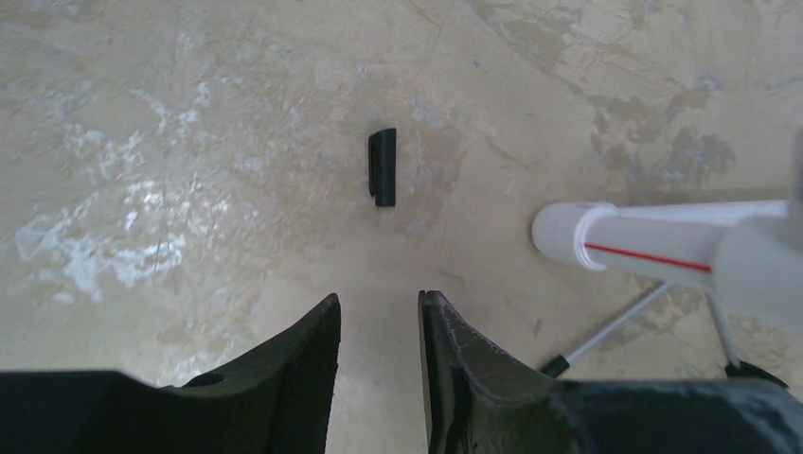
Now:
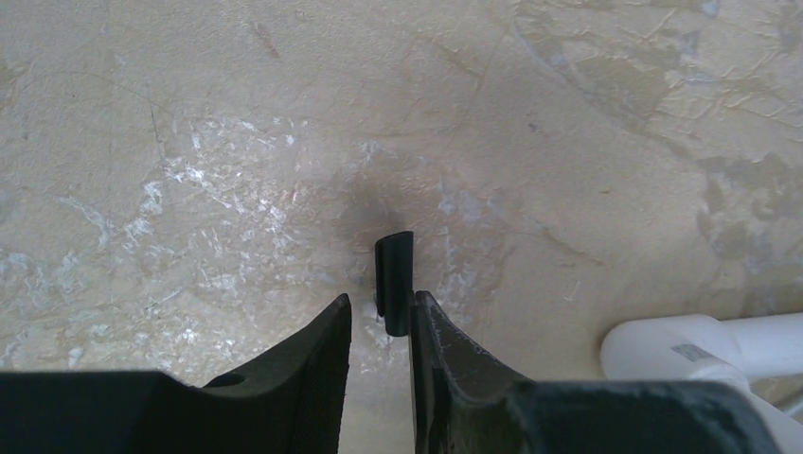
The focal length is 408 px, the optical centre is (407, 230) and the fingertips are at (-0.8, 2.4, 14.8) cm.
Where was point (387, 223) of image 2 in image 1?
[376, 126]
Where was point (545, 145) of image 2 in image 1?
[485, 77]
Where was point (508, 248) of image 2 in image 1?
[462, 150]
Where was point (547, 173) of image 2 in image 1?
[488, 97]
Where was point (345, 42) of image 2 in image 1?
out of view
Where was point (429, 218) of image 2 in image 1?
[406, 123]
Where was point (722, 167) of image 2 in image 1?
[604, 103]
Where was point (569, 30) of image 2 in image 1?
[498, 1]
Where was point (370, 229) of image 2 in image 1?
[364, 129]
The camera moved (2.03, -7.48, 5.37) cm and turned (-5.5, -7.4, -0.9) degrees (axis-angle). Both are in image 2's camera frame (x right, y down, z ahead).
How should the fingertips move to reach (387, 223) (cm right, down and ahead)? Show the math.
In image 1: (376, 126)
Lens distortion: small
Without the rotation = (376, 126) rotated by (5.5, 7.4, 0.9) degrees = (431, 83)
Shift in y = 83 - 223 = -140 px
Pixels from centre = 83 - 230 = -147 px
Depth = (focal length * move down - pixels from centre * move ahead) / shift = (408 * (-7.48) - (-147) * 5.37) / (-140) = (-3051.84 - (-789.39)) / (-140) = -2262.45 / (-140) = 16.2 cm
Right of the camera = (x - centre x) * depth / focal length = (387 - 407) * 16.2 / 408 = -0.8 cm
Down from the camera = (y - centre y) * depth / focal length = (223 - 230) * 16.2 / 408 = -0.3 cm
From the fingertips = (right, down, depth) - fingertips = (-0.8, -0.3, 16.2) - (-0.8, 2.4, 14.8) = (0.0, -2.7, 1.4) cm
Would closing now pinch that exact spot? no
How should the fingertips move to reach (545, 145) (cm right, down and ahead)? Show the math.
In image 1: (485, 77)
Lens distortion: small
Without the rotation = (485, 77) rotated by (5.5, 7.4, 0.9) degrees = (549, 26)
Shift in y = 26 - 145 = -119 px
Pixels from centre = 26 - 230 = -204 px
Depth = (focal length * move down - pixels from centre * move ahead) / shift = (408 * (-7.48) - (-204) * 5.37) / (-119) = (-3051.84 - (-1095.48)) / (-119) = -1956.36 / (-119) = 16.4 cm
Right of the camera = (x - centre x) * depth / focal length = (545 - 407) * 16.4 / 408 = 5.5 cm
Down from the camera = (y - centre y) * depth / focal length = (145 - 230) * 16.4 / 408 = -3.4 cm
From the fingertips = (right, down, depth) - fingertips = (5.5, -3.4, 16.4) - (-0.8, 2.4, 14.8) = (6.3, -5.8, 1.6) cm
Would closing now pinch that exact spot? no
